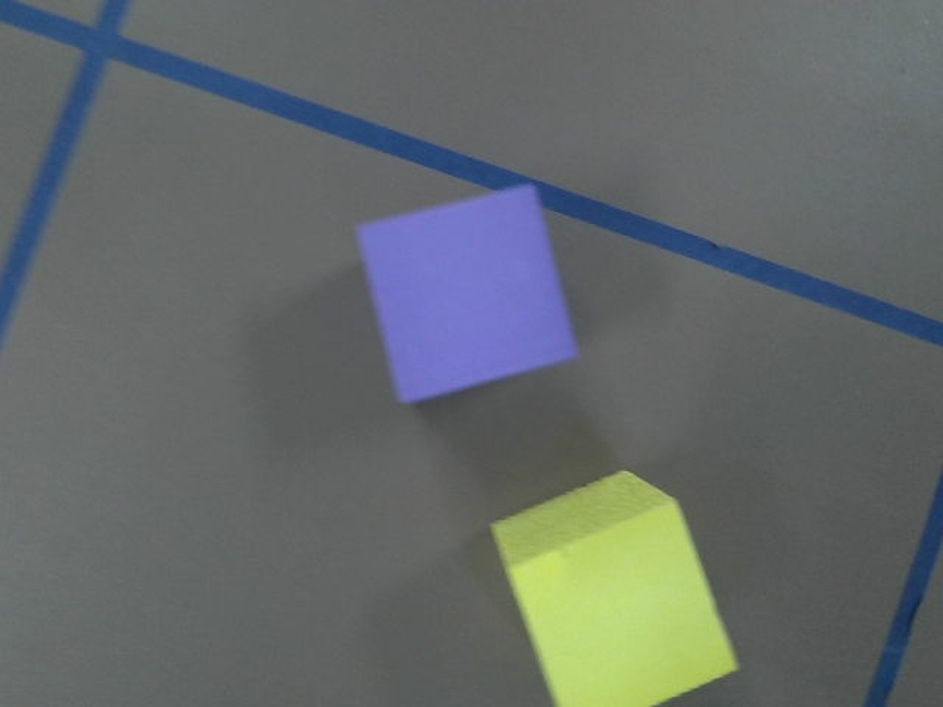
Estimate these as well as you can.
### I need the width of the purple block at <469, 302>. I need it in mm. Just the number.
57

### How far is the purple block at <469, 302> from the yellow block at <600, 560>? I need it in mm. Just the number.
91

